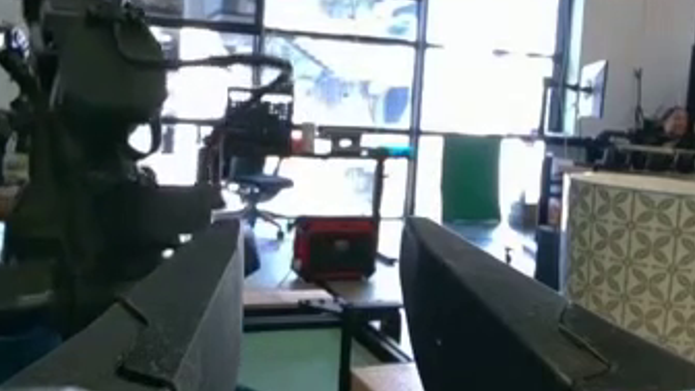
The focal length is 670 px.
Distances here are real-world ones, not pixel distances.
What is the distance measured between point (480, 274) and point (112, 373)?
4.5cm

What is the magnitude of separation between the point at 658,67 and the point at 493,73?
1064 millimetres

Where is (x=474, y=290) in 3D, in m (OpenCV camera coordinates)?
(0.014, 0.011, 0.080)

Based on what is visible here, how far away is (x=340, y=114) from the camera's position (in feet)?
14.855

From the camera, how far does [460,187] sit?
12.138 ft

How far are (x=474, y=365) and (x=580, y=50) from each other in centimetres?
487.8

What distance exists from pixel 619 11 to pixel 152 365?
200.30 inches

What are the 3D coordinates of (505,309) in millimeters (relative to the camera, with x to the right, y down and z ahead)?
(17, 12, 76)

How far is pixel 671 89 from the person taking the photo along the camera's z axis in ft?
15.260

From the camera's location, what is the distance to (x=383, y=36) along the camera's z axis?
179.06 inches

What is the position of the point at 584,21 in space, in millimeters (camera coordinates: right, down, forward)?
(1579, -1175, 4619)

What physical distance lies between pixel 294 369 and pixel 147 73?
395 mm

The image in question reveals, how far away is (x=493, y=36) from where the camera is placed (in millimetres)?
4746

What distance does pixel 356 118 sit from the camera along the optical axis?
4.555 metres

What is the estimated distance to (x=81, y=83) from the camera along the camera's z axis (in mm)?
344

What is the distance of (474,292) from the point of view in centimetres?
8.1

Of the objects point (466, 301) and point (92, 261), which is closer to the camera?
point (466, 301)

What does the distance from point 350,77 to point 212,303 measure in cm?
451.6

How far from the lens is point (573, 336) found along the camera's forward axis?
0.232ft
